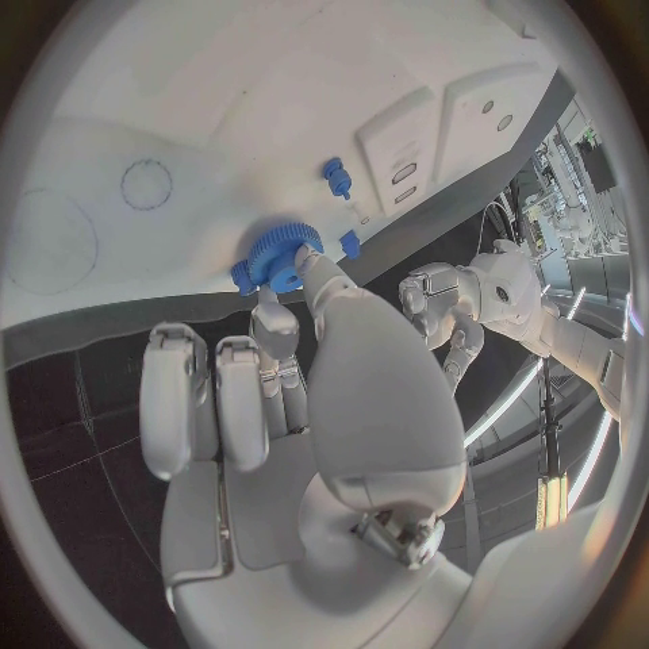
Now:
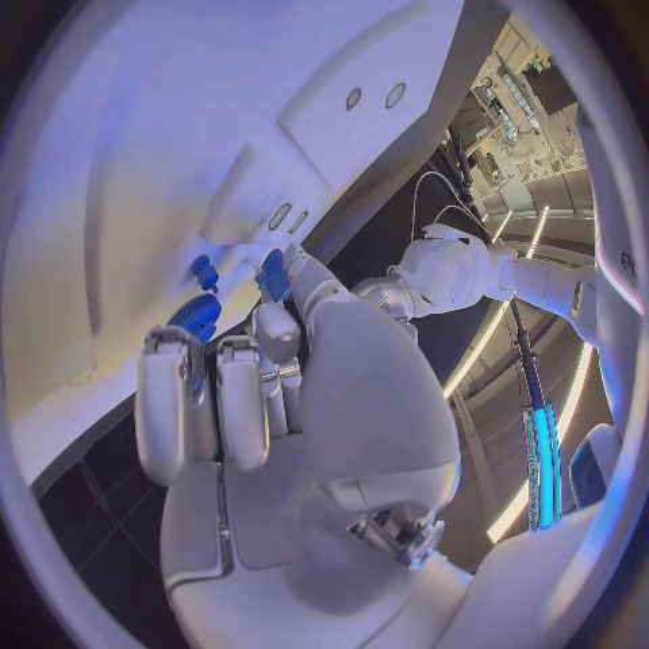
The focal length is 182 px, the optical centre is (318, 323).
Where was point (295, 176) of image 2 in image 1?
[427, 147]
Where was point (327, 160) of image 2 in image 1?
[448, 150]
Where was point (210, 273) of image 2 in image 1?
[345, 180]
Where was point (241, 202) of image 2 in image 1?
[397, 133]
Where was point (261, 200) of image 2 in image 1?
[404, 147]
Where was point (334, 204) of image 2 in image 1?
[422, 204]
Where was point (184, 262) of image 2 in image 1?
[326, 153]
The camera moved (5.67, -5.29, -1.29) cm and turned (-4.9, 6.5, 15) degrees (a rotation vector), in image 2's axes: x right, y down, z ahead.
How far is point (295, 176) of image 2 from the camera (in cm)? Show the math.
In image 1: (427, 147)
Lens distortion: too large to triangulate
Estimated depth: about 11.0 cm
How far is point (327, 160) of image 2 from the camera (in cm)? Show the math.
In image 1: (448, 150)
Lens distortion: too large to triangulate
Estimated depth: about 11.6 cm
